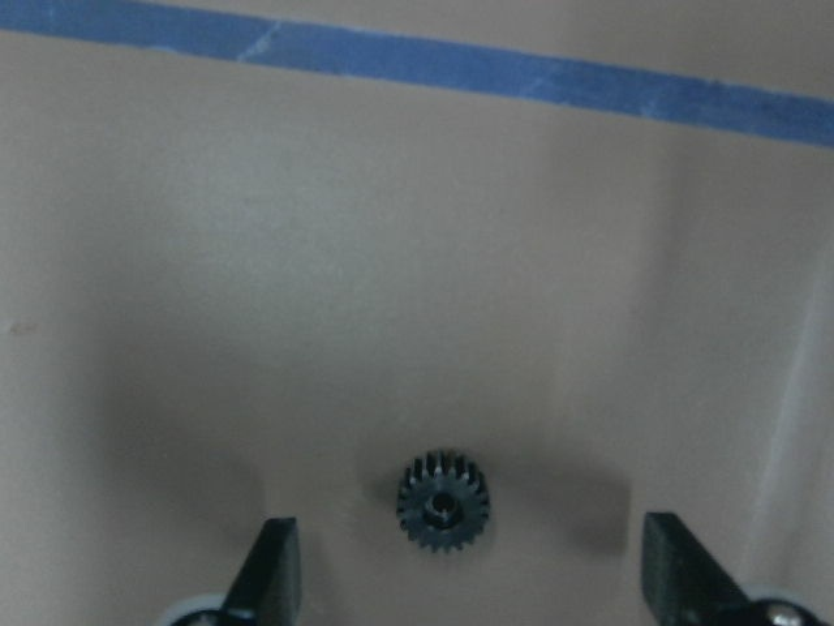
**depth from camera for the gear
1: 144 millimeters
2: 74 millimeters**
1: 144 millimeters

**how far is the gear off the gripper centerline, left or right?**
7 millimeters to the left

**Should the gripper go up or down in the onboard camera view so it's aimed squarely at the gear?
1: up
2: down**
1: up

